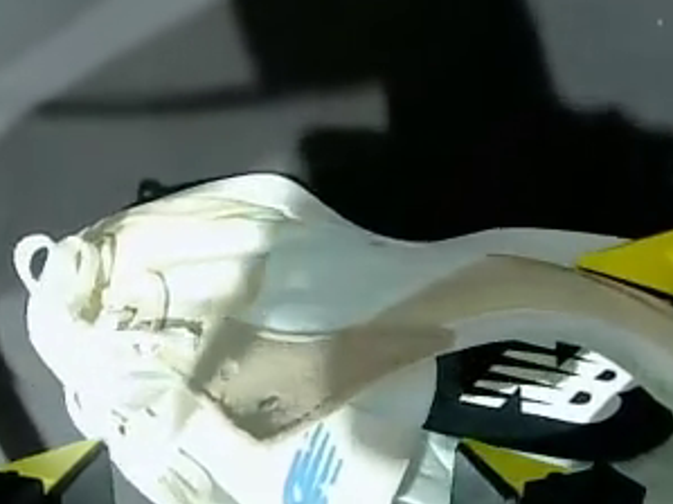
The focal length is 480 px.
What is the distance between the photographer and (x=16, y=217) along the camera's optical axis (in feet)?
0.873

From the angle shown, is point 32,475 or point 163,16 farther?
point 163,16

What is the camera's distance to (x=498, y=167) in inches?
6.64

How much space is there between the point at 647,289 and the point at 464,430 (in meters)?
0.079

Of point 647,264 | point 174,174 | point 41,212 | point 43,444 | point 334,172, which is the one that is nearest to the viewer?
point 647,264

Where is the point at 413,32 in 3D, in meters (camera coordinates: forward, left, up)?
(0.168, -0.030, 0.084)

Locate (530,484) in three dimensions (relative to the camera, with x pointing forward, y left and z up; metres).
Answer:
(0.082, -0.040, -0.046)

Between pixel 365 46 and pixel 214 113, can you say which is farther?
pixel 214 113

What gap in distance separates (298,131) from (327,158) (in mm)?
17

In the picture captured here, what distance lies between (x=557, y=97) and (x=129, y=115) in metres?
0.195

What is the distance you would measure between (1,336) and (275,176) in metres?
0.278

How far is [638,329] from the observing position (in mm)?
88

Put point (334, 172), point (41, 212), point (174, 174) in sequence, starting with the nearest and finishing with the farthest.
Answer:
point (334, 172) → point (174, 174) → point (41, 212)

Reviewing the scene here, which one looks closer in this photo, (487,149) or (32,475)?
(32,475)

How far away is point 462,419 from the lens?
154mm

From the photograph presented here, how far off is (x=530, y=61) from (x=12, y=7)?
31.2 cm

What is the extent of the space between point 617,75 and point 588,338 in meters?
0.112

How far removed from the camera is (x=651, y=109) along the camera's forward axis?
0.143m

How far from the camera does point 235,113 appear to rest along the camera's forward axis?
0.199 meters

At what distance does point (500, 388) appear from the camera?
0.145 meters

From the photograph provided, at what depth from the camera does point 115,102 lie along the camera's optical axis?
21.9 centimetres

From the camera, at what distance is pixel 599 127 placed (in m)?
0.152

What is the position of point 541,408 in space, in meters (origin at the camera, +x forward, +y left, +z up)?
(0.140, -0.068, -0.050)
